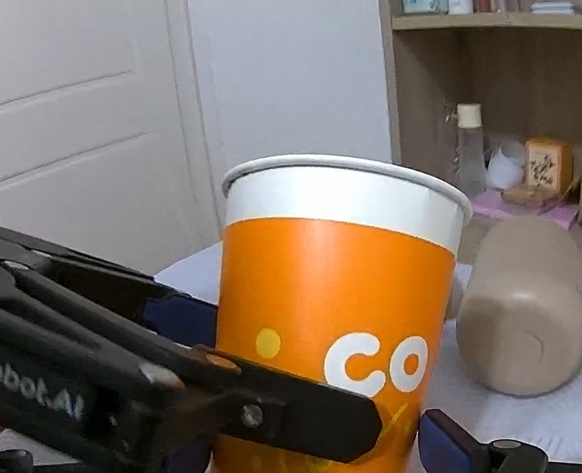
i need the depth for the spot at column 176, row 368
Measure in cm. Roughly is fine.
10 cm

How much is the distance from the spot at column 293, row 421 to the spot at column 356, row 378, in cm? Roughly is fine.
2 cm

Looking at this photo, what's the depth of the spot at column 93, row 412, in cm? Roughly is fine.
8 cm

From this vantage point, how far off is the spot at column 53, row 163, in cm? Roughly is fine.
123 cm

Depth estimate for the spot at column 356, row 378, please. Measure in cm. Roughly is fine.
12 cm

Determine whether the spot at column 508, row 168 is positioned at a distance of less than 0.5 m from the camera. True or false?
false

